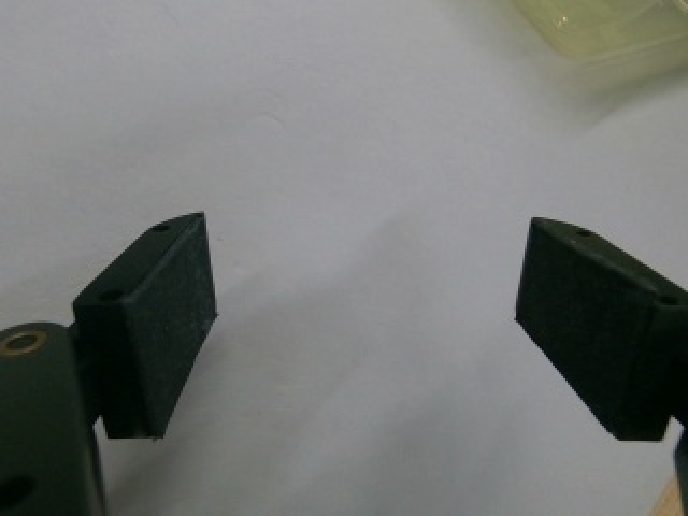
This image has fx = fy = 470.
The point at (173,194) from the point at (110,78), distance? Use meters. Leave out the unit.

0.05

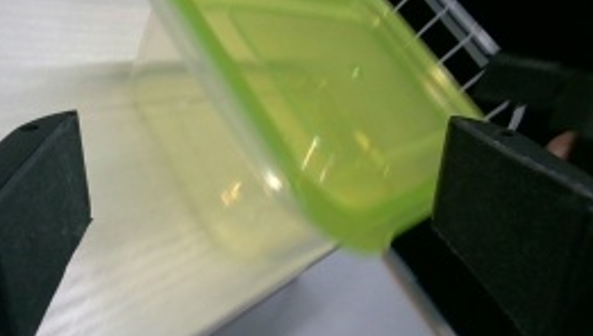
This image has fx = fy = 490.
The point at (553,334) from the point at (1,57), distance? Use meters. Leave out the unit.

0.40

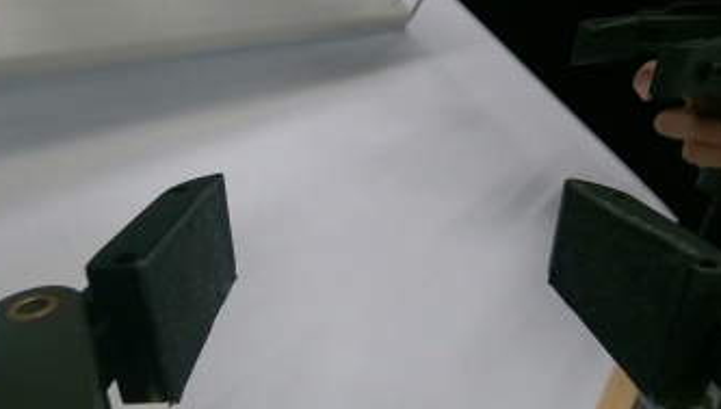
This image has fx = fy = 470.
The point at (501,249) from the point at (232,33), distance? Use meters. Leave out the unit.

0.22

